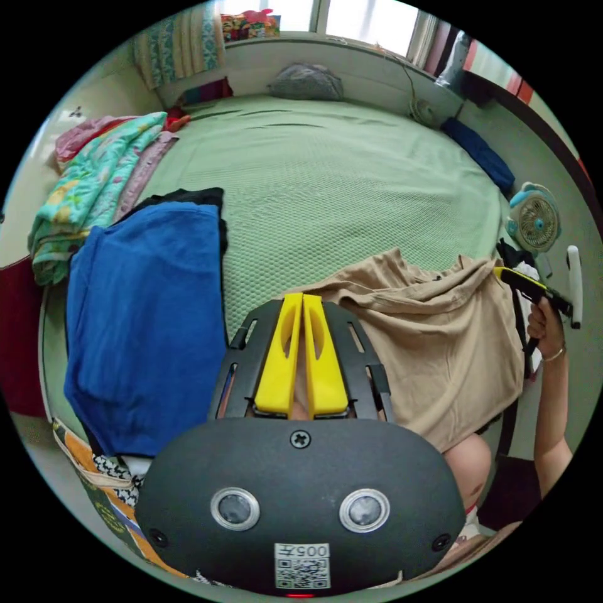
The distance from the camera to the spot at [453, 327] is 23 cm.
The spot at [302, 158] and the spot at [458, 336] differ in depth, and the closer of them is the spot at [458, 336].
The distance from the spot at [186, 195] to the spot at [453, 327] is 48 cm.
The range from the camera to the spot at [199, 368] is 15 cm.
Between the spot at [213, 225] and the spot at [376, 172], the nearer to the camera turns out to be the spot at [213, 225].
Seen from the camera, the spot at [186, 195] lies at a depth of 20 cm.
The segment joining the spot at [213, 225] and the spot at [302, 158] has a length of 31 cm.
